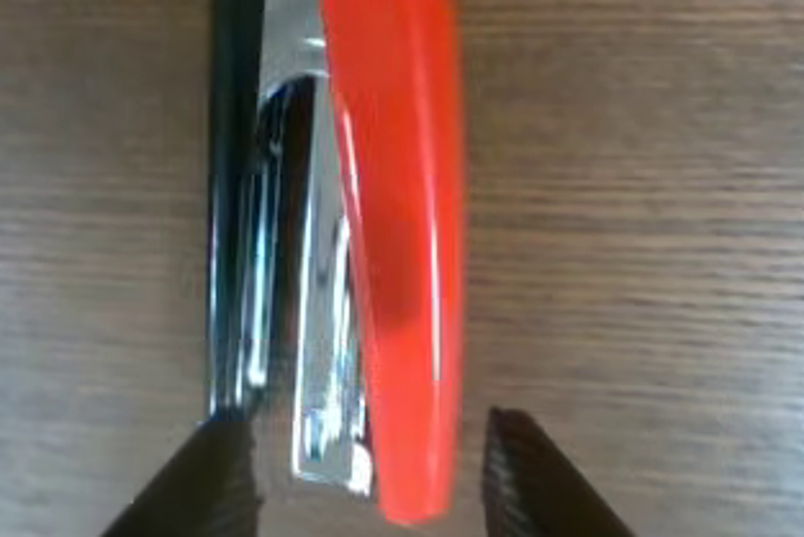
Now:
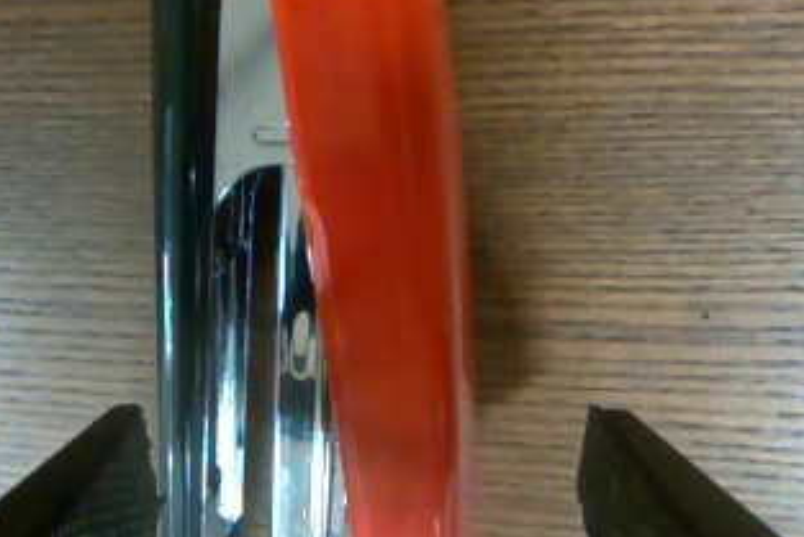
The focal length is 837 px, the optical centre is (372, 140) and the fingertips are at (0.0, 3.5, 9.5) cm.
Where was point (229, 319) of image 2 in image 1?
[261, 214]
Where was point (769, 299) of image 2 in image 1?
[707, 196]
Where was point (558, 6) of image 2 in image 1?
out of view
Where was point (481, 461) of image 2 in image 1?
[472, 337]
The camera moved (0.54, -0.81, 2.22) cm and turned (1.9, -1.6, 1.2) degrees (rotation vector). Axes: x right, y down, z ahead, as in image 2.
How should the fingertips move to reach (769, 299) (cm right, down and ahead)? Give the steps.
Same point in image 1: (707, 196)
Lens distortion: small
Corrected for the turn = (707, 196) rotated by (-1.9, 1.6, -1.2) degrees = (737, 217)
Disparity in y = 217 - 299 = -82 px
Pixels from centre = 217 - 140 = 77 px
Depth = (focal length × move down - pixels from centre × move ahead) / disparity = (837 × (-0.81) - 77 × 2.22) / (-82) = (-677.97 - 170.94) / (-82) = -848.91 / (-82) = 10.4 cm
Right of the camera = (x - centre x) × depth / focal length = (769 - 372) × 10.4 / 837 = 4.9 cm
Down from the camera = (y - centre y) × depth / focal length = (299 - 140) × 10.4 / 837 = 2.0 cm
Offset = (right, down, depth) - fingertips = (4.9, 2.0, 10.4) - (0.0, 3.5, 9.5) = (4.9, -1.5, 0.9) cm
Is that point where the fingertips would close? maybe
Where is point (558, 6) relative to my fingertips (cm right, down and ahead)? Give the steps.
Same point in image 1: out of view, so can't triangulate
Depth by eye ≈ 10.2 cm
Right of the camera = (x - centre x) × depth / focal length = (558 - 372) × 10.2 / 837 = 2.3 cm
Down from the camera = (y - centre y) × depth / focal length = (6 - 140) × 10.2 / 837 = -1.6 cm
Offset = (right, down, depth) - fingertips = (2.3, -1.6, 10.2) - (0.0, 3.5, 9.5) = (2.3, -5.1, 0.7) cm
Is that point where the fingertips would close? no
